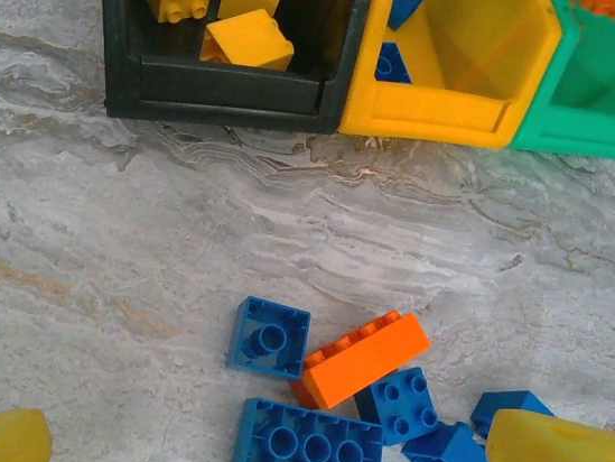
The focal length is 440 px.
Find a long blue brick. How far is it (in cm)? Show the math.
Pixel: (308, 447)
Edge pixels: (238, 434), (381, 460)
Span in pixels = √((381 - 238)² + (460 - 434)²) = 145 px
Physical span ≈ 6.6 cm
Depth = focal length × physical span / span in pixels = 440 × 6.6 / 145 = 20.0 cm
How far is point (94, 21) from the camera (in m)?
0.248
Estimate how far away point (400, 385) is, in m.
0.216
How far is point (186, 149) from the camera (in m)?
0.241
